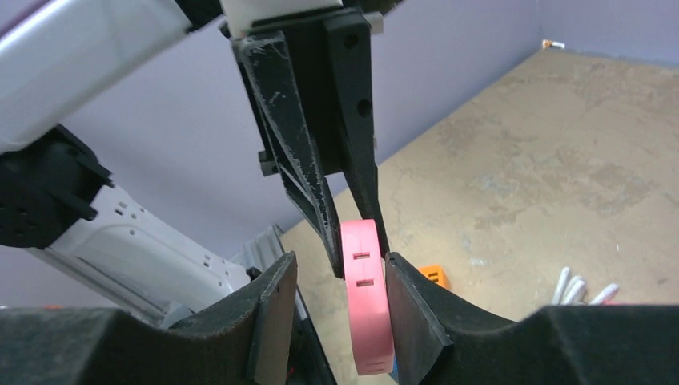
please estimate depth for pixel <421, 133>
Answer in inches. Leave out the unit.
30.5

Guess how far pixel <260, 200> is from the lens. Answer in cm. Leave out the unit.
71.0

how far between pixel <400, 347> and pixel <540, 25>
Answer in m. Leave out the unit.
0.877

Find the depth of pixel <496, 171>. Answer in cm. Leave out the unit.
57.1

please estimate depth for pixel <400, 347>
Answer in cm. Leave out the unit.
10.8

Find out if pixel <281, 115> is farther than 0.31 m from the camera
No

